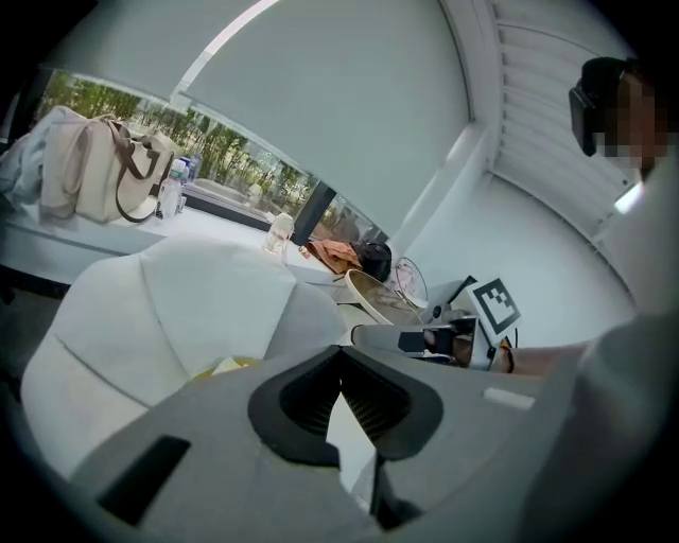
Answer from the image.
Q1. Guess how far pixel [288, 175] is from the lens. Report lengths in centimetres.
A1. Pixel [288, 175] sits about 88 cm away.

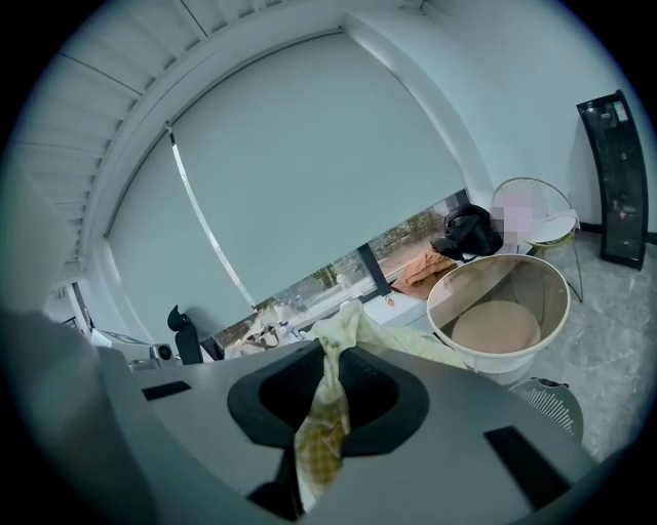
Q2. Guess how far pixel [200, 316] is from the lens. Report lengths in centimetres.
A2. Pixel [200, 316] sits about 101 cm away.

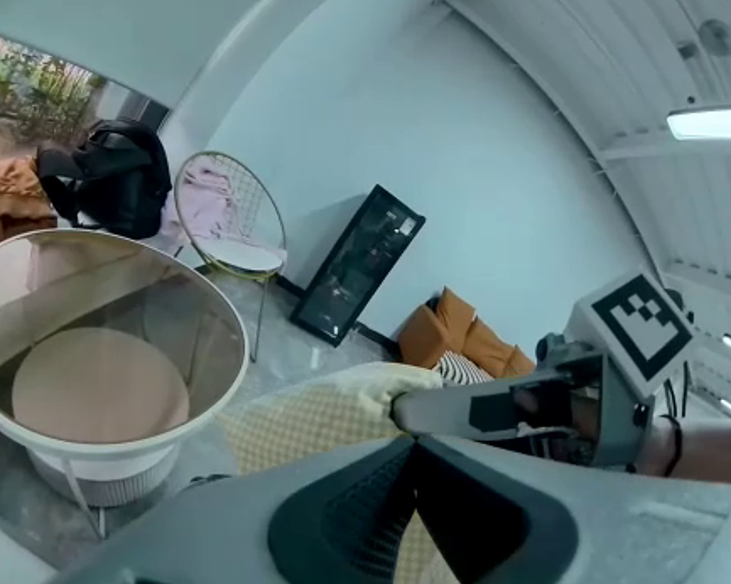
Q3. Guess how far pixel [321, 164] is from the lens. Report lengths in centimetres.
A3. Pixel [321, 164] sits about 182 cm away.

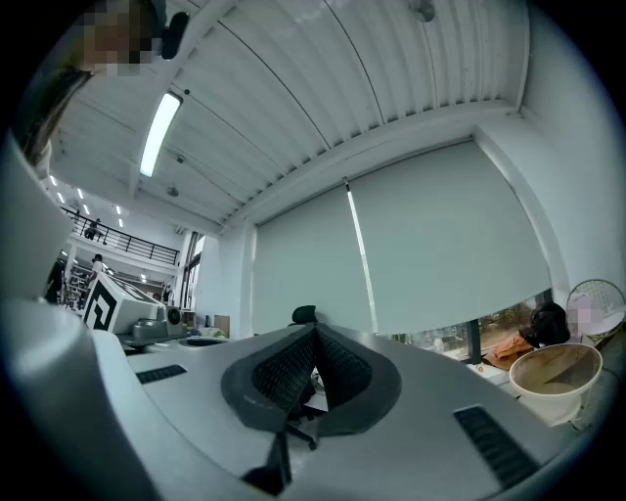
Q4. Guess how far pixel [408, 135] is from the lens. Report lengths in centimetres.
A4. Pixel [408, 135] sits about 124 cm away.

